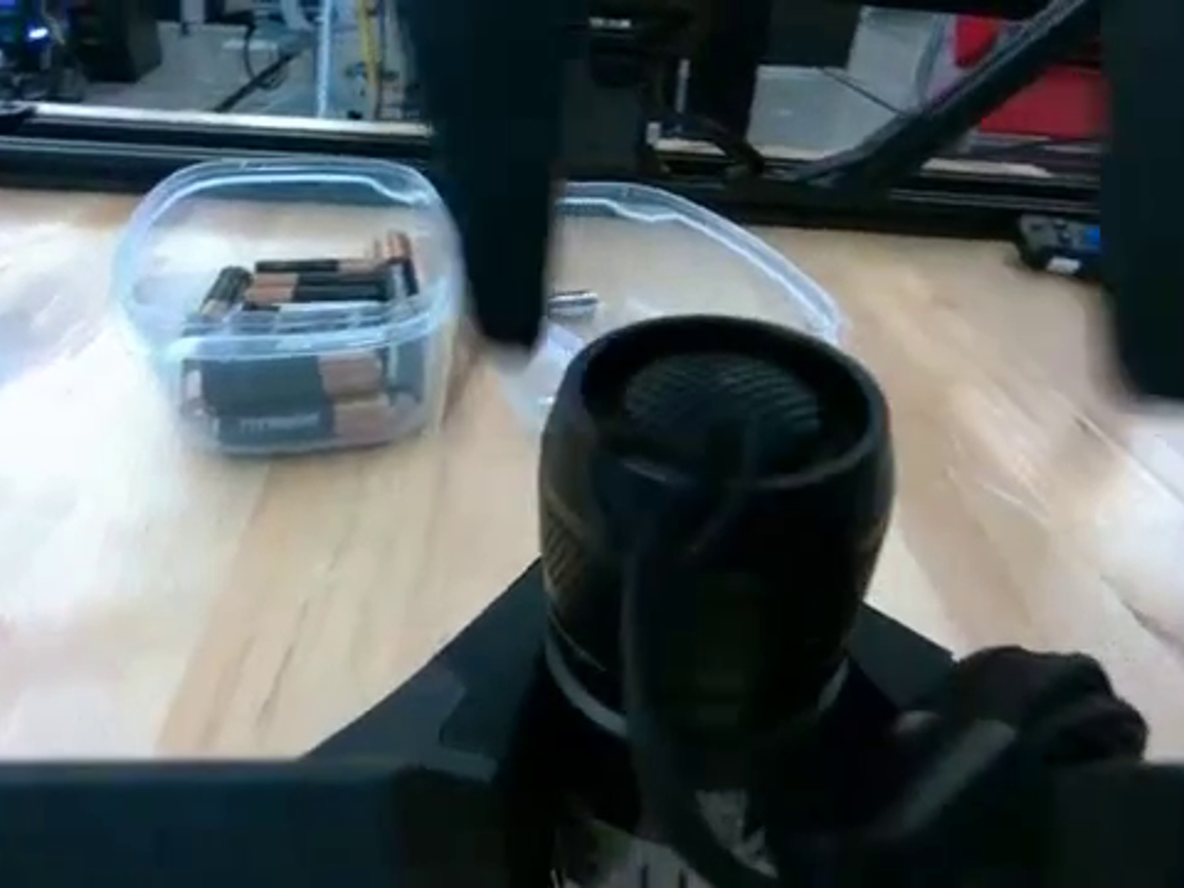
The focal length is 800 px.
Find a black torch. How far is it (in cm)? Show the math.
Location: (716, 469)
Endpoints: (551, 601), (859, 601)
Size in the image = 859 - 551 = 308 px
Actual size ≈ 2.7 cm
Distance = focal length × actual size / size in the image = 800 × 2.7 / 308 = 7.0 cm
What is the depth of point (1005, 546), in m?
0.221
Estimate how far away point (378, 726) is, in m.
0.063
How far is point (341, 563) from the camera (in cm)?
19.5
